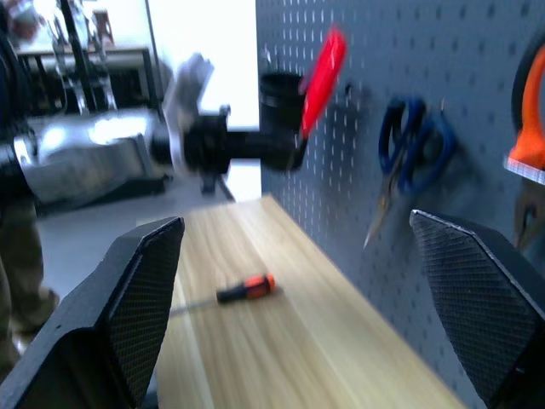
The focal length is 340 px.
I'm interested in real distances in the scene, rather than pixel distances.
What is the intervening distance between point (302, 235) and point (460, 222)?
1.770ft

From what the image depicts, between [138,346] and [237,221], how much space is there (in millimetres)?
601

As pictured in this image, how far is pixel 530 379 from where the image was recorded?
0.062 metres

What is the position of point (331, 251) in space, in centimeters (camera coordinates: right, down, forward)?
(9.9, 8.0, 53.9)

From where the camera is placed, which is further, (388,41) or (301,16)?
(301,16)

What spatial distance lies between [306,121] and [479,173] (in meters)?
0.199

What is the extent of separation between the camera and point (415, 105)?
0.277 metres

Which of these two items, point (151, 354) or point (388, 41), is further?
point (388, 41)

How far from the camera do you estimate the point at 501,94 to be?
9.48 inches

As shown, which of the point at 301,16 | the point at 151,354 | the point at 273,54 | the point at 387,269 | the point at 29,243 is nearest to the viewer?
the point at 151,354

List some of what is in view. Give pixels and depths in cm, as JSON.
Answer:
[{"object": "screwdriver", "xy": [244, 289], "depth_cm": 47.2}]

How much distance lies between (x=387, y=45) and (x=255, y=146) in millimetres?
167

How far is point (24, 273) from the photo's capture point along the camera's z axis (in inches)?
37.58

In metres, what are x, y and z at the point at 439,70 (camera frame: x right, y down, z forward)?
(0.146, -0.113, 0.286)

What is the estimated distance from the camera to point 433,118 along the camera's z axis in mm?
265

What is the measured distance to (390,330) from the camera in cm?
42.4

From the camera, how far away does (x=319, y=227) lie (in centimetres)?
56.4

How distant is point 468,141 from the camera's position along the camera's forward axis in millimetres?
273
